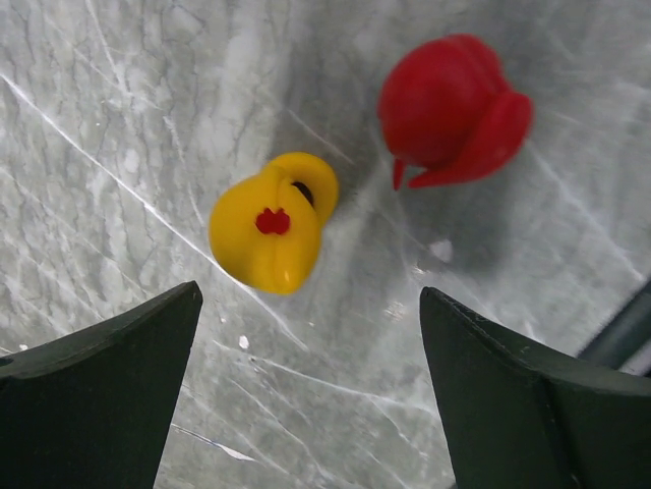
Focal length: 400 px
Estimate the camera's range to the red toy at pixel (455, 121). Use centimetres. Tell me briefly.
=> 9.2 cm.
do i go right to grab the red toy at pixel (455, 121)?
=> Yep
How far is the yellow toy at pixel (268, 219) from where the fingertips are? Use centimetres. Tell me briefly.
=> Something like 5.0 cm.
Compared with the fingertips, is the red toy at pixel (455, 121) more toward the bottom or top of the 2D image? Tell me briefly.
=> The red toy at pixel (455, 121) is closer to the top edge than the fingertips.
